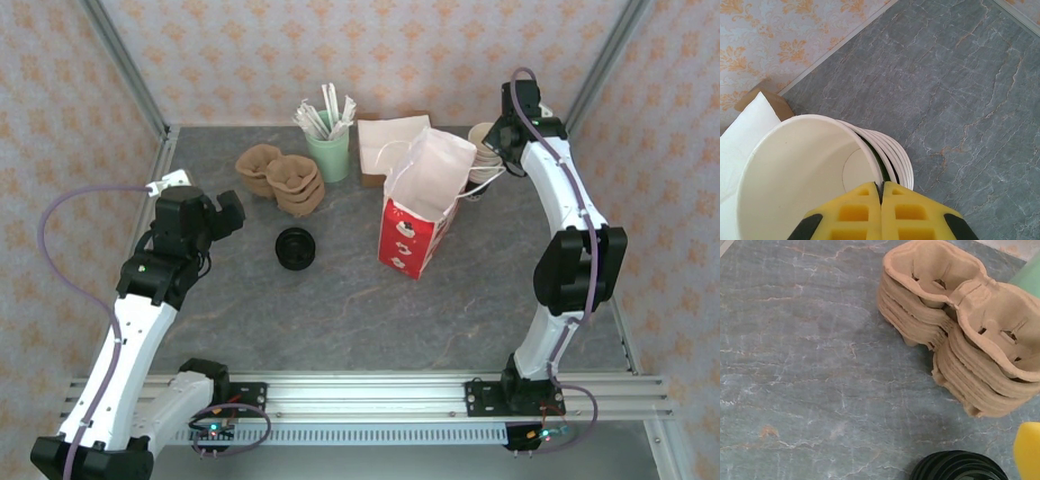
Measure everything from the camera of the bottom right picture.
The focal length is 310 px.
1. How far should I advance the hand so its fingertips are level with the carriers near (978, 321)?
0.230 m
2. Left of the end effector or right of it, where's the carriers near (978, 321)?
Right
